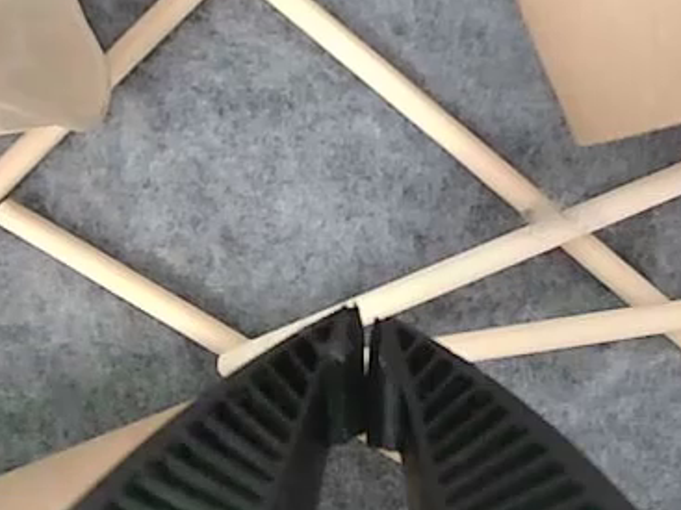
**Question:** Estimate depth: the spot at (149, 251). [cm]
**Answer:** 17.1 centimeters.

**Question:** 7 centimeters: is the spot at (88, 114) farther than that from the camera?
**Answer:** Yes.

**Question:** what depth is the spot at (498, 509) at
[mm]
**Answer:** 93 millimeters.

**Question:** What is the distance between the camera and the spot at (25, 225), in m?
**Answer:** 0.169 meters.

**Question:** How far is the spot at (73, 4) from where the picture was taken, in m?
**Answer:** 0.168 meters.

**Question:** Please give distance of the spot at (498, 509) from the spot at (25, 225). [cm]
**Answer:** 11.5 centimeters.

